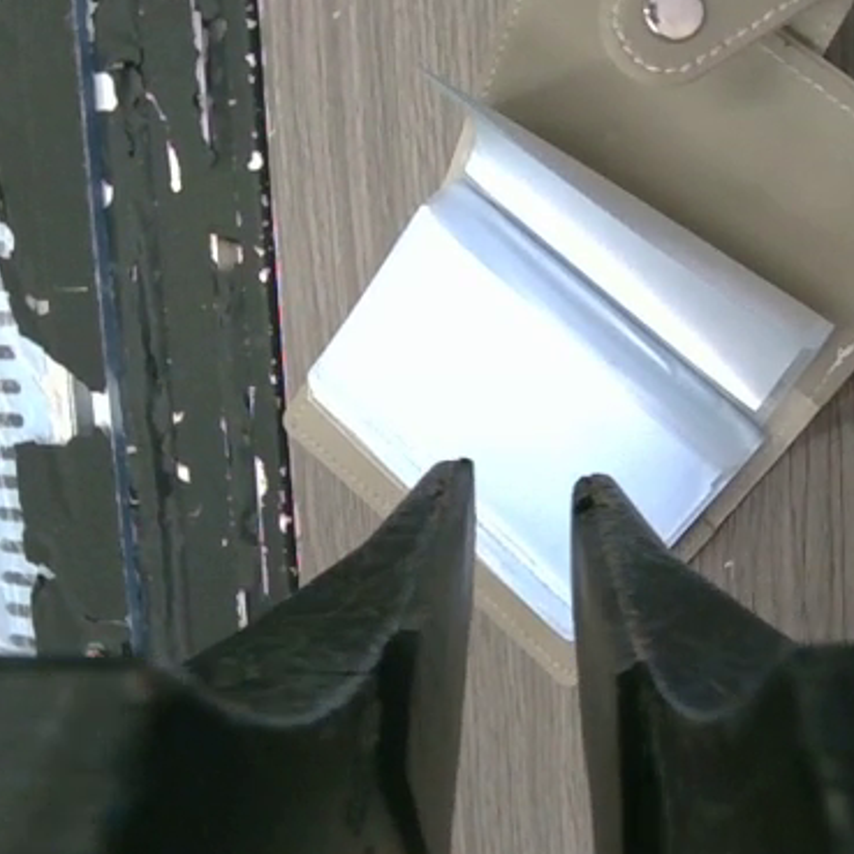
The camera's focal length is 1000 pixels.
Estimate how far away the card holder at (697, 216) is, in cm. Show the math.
True span ~ 10.2 cm
Opposite edges: (469, 126), (808, 420)
Span in pixels = sqrt((808 - 469)**2 + (420 - 126)**2) = 449 px
Distance from the camera = focal length * true span / span in pixels = 1000 * 10.2 / 449 = 22.7 cm
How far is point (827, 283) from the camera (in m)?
0.214
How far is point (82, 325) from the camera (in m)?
0.302
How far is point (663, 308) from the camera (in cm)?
21.5
